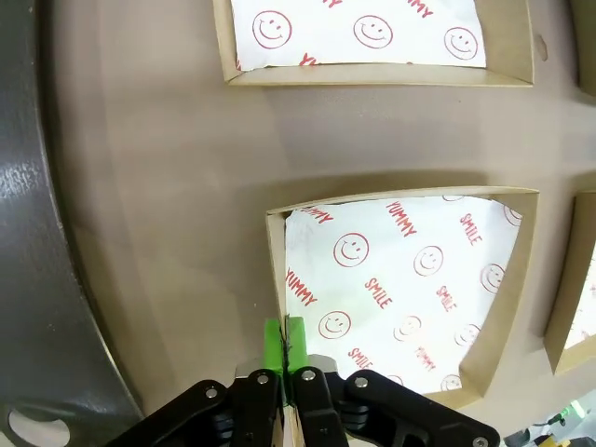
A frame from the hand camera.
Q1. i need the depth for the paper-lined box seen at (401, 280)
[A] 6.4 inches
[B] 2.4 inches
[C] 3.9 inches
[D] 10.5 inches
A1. A

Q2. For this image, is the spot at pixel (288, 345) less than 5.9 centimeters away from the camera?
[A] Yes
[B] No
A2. B

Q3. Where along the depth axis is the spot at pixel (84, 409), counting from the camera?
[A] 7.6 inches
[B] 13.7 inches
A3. A

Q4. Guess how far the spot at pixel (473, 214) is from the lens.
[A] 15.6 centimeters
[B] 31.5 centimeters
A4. A

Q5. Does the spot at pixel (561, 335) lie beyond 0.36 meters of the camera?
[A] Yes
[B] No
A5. B

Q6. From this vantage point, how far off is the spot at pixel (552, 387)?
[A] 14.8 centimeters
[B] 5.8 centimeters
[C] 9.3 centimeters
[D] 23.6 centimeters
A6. D

